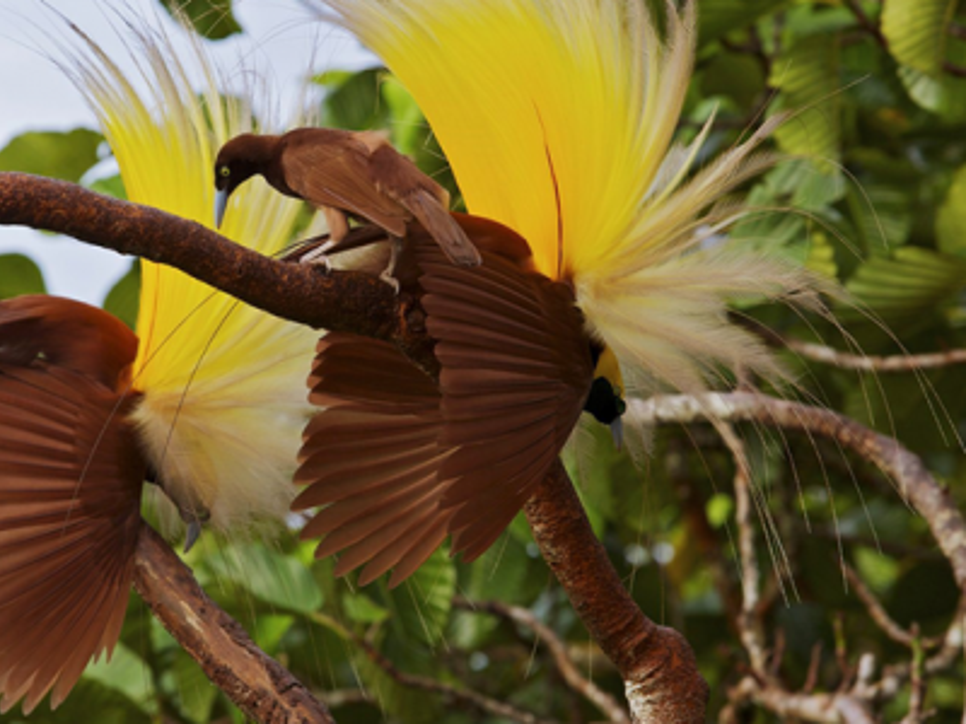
The bird of paradise at column 112, row 404 — depth?
A. 0.63 m B. 0.32 m C. 0.16 m D. 1.25 m
D
I'd like the distance from the camera to point column 585, row 191.
A. 1.20 m B. 0.83 m
A
The bird of paradise at column 112, row 404 to point column 39, row 346, how far?
A. 0.04 m B. 0.01 m C. 0.07 m D. 0.02 m
C
Which is at a greater distance from the camera, point column 491, row 343 or point column 39, row 346?
A. point column 491, row 343 B. point column 39, row 346
B
How distant is point column 394, row 368 from point column 491, row 343?
A. 0.13 m B. 0.21 m C. 0.35 m D. 0.08 m
A
Depth estimate for point column 394, row 368, please.
A. 5.48 m B. 1.21 m C. 11.67 m D. 2.58 m
B
